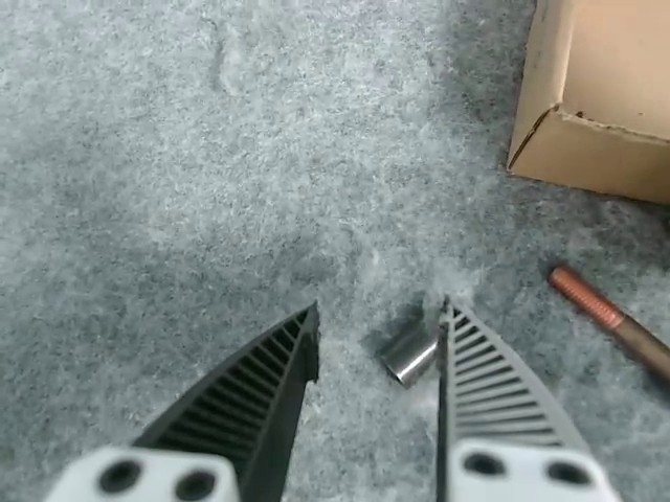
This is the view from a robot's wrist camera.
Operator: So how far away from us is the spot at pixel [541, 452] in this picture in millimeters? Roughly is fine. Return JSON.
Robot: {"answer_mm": 76}
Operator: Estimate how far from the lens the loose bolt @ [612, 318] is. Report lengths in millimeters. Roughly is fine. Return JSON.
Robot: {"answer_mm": 173}
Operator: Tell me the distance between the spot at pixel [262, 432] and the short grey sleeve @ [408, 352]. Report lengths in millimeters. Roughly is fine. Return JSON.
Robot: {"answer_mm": 94}
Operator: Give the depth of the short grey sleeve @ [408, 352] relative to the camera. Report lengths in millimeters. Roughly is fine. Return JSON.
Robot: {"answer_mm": 174}
